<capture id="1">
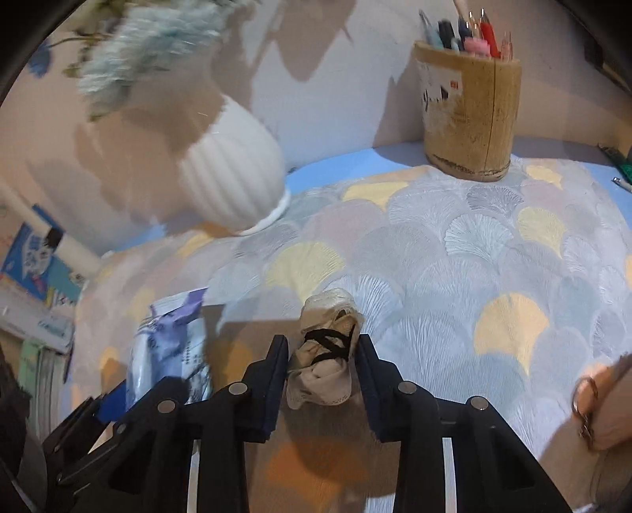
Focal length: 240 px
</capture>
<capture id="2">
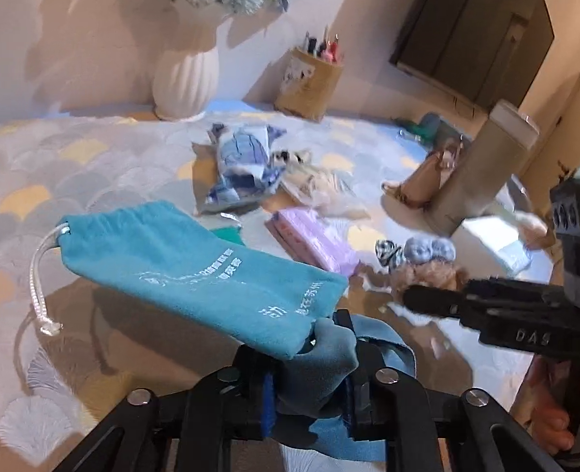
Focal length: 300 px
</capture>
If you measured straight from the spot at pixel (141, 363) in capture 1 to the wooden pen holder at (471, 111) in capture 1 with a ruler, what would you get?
Around 26.2 centimeters, point to point.
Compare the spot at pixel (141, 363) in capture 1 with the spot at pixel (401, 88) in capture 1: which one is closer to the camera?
Should be the spot at pixel (141, 363) in capture 1.
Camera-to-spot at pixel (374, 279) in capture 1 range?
Maybe 14.9 centimeters.
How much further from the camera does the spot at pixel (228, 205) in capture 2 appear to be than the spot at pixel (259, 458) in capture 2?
It's 12.2 centimeters deeper.
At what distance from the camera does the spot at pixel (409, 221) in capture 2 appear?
34.9 centimeters, roughly.
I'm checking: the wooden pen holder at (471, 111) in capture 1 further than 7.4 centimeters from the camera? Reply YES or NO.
YES
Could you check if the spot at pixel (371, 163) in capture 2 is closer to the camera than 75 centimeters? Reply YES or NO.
YES
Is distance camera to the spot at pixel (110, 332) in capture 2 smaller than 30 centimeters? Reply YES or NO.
YES
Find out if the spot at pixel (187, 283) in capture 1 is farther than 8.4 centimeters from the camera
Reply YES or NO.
YES
